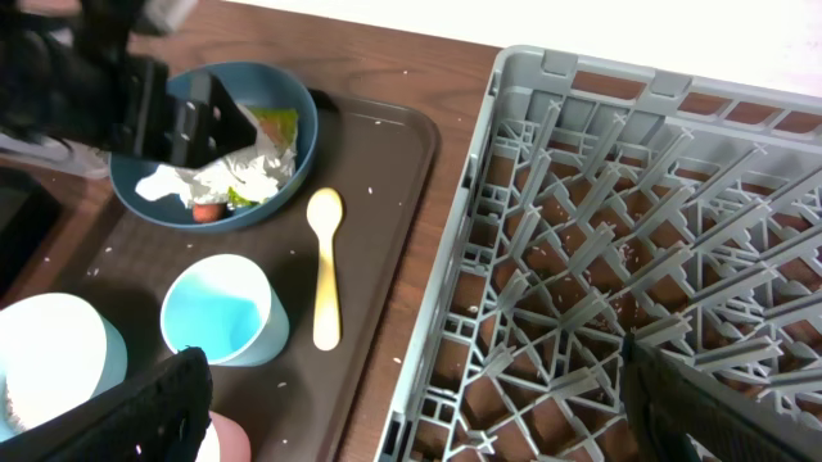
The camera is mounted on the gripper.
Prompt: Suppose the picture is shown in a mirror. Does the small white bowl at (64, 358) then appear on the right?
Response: yes

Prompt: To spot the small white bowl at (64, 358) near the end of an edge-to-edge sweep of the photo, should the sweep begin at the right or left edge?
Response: right

